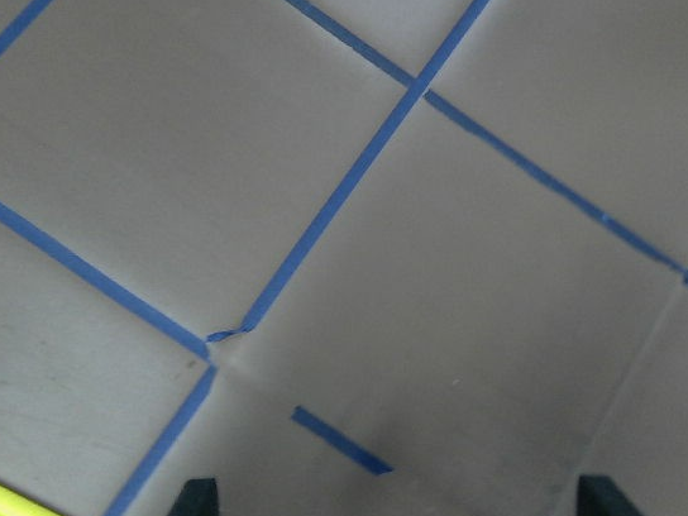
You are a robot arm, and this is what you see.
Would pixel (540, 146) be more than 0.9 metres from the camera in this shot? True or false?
False

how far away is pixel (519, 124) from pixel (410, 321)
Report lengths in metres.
0.170 metres

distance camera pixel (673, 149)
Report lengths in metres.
0.445 metres

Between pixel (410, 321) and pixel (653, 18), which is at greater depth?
Pixel (653, 18)

